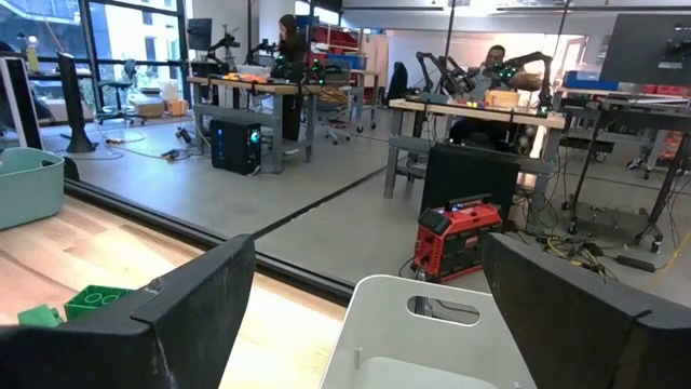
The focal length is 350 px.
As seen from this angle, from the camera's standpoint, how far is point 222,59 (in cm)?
388.8

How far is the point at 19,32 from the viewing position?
361.1cm

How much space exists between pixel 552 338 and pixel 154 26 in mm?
5497

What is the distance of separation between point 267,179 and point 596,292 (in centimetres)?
334.7

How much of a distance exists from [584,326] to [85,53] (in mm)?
5326

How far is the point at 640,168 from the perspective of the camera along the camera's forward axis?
13.379 ft

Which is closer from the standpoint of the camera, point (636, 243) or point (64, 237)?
point (64, 237)

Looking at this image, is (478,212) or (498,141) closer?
(478,212)

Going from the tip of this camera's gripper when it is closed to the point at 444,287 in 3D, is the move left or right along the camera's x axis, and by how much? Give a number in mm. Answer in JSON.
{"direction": "right", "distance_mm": 70}

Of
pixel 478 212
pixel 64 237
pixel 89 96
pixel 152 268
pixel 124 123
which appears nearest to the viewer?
pixel 152 268

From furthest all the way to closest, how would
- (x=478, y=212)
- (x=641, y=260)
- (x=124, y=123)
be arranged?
1. (x=124, y=123)
2. (x=641, y=260)
3. (x=478, y=212)

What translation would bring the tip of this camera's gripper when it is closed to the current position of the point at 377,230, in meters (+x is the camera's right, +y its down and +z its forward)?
(0.222, 0.255, 2.358)

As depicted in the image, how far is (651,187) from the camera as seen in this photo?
3.56 m

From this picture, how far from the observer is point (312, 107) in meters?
3.69

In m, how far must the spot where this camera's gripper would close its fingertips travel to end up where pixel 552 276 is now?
0.05

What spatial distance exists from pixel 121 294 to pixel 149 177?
3.25 meters

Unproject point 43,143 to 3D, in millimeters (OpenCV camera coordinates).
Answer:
(-3257, -523, 3772)

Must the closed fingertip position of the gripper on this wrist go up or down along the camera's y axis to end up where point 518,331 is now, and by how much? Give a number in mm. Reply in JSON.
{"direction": "down", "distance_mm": 18}

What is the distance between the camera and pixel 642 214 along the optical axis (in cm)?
276.3

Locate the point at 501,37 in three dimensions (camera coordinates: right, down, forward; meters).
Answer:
(1.942, -1.901, 4.307)

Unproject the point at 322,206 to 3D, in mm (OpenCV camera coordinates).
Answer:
(-173, 121, 2798)

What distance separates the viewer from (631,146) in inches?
177.40

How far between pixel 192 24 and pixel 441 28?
10.082ft

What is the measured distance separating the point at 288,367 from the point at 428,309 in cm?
12.7

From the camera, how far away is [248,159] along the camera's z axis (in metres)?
3.38

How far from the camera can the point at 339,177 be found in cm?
353.5

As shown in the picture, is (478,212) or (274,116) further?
(274,116)
